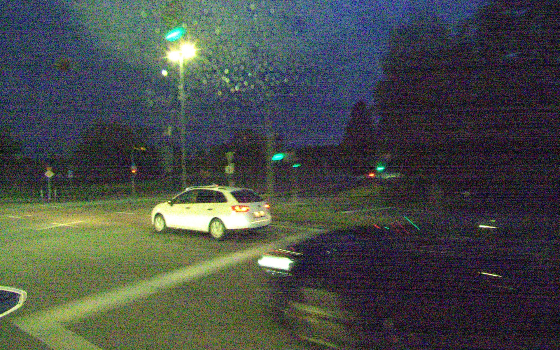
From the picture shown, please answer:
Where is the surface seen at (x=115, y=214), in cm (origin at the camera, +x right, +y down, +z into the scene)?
(-822, 166, 1432)

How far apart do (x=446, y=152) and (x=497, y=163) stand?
3476 mm

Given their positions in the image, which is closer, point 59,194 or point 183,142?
point 183,142

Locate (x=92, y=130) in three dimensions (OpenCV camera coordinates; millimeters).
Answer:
(-29319, -7457, 44593)

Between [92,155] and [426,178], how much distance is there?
1954 inches

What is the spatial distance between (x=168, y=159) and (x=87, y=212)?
874 inches

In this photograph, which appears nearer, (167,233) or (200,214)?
(200,214)

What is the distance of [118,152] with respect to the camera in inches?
1750

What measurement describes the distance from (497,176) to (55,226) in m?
21.9

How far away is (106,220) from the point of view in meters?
12.3

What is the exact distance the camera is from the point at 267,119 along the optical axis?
12.4 meters

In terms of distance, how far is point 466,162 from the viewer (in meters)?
19.2

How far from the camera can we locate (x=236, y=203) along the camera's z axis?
7.51 meters

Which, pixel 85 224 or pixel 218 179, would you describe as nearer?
pixel 85 224

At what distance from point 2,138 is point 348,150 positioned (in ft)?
171

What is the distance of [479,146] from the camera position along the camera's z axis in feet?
58.8

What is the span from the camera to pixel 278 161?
1236 centimetres

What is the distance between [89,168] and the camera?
45.3 metres

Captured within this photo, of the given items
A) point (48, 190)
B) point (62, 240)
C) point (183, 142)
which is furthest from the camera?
point (48, 190)

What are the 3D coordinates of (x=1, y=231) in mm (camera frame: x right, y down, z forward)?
(-9197, 1630, 9457)

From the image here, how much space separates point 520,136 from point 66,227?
69.8 feet

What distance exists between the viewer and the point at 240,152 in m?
55.6

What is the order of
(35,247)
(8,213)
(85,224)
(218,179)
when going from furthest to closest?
(218,179) > (8,213) > (85,224) > (35,247)
